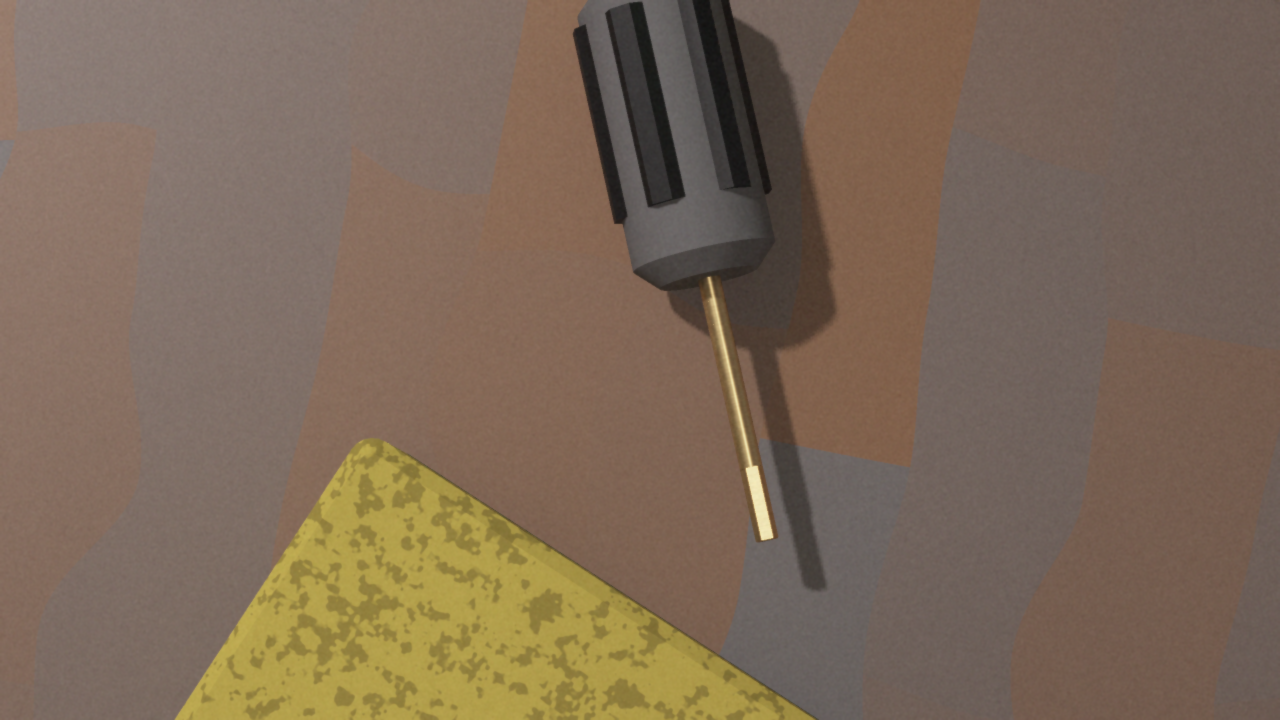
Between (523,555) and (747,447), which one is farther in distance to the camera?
(747,447)

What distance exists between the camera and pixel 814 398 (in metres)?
0.345

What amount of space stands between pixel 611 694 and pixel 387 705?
28mm

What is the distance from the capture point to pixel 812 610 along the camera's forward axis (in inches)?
13.47

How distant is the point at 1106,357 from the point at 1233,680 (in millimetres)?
47

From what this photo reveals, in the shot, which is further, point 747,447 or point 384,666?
point 747,447

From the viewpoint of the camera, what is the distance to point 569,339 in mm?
346

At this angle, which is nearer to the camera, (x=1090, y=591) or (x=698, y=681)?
(x=698, y=681)

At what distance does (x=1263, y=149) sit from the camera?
13.67 inches

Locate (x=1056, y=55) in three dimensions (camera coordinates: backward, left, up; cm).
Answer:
(-34.9, -5.8, 4.3)

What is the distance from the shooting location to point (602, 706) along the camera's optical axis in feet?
1.018

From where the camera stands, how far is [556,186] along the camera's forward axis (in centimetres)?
34.9

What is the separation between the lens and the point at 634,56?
0.329m

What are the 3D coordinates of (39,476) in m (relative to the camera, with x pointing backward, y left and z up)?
(-0.346, 0.083, -0.016)

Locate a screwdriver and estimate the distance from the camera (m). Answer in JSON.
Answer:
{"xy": [684, 171], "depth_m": 0.328}

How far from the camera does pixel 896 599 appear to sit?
34.2cm

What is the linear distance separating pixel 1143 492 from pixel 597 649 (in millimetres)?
83

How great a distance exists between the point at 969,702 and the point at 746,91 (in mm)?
89
